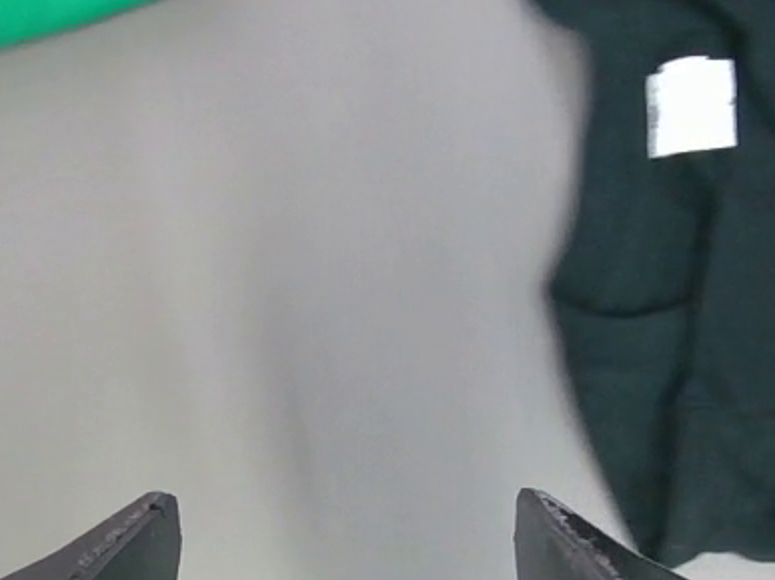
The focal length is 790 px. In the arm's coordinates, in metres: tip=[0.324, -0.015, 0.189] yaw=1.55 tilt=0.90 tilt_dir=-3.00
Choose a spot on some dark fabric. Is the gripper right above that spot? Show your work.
Dark fabric: at (761, 297)
Spot straight below the gripper: (439, 462)
Gap right in the image ≈ 0.120 m
Gap up in the image ≈ 0.062 m
Image right, in the arm's axes = (cos(yaw), sin(yaw)) = (cos(1.55), sin(1.55)) = (0.021, 1.000)
Image up, in the arm's axes = (-sin(yaw), cos(yaw)) = (-1.000, 0.021)
Move = gap right * image right + gap up * image up = 0.120 * (0.021, 1.000) + 0.062 * (-1.000, 0.021) = (-0.059, 0.121) m
Target = tip + move = (0.324, -0.015) + (-0.059, 0.121) = (0.265, 0.106) m
Distance to move = sqrt((-0.059)^2 + 0.121^2) = 0.135 m
Lined up (within 0.02 m)? 0.135 >= 0.02, so no
